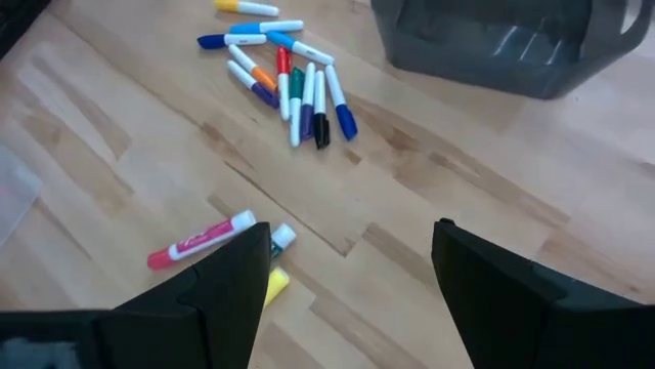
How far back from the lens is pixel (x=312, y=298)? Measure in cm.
31.0 centimeters, roughly.
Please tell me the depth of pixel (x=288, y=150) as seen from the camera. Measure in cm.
It's about 35.0 centimeters away.
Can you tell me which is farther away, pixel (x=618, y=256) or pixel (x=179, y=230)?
Pixel (x=179, y=230) sits farther back.
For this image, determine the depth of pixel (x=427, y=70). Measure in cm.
Estimated at 32.6 centimeters.
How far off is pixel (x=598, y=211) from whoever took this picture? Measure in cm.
27.6 centimeters from the camera.
